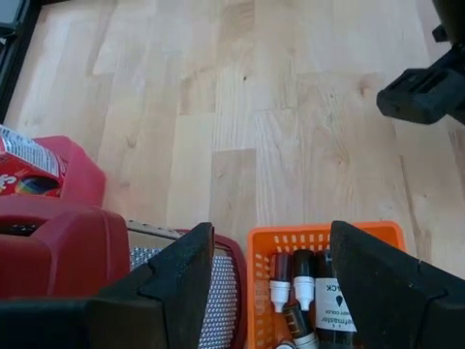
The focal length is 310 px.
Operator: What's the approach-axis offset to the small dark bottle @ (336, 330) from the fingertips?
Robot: 7.9 centimetres
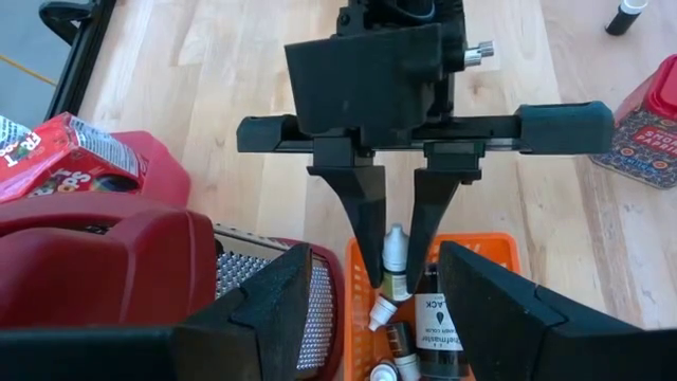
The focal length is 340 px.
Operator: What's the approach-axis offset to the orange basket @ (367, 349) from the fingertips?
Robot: 10.2 centimetres
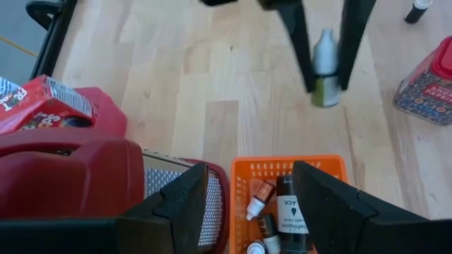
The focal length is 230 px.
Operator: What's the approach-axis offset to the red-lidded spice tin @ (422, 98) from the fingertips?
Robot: 15.4 centimetres
